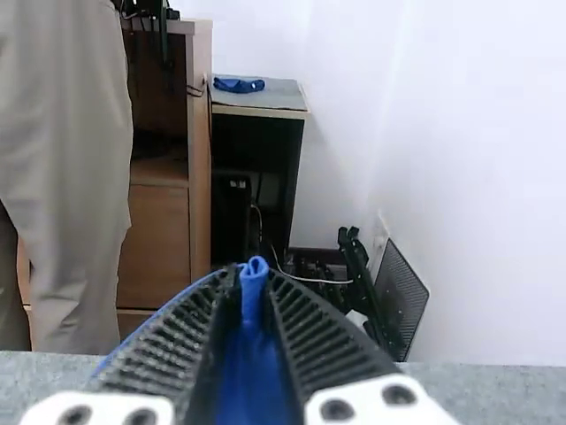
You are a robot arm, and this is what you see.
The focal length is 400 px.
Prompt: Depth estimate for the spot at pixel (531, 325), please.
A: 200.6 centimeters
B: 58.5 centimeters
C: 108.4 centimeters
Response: B

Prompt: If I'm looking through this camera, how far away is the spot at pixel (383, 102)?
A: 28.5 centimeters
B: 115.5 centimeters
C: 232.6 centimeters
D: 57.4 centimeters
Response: B

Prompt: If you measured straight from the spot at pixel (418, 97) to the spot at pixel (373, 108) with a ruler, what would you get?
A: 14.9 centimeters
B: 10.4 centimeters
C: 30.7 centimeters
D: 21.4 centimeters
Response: D

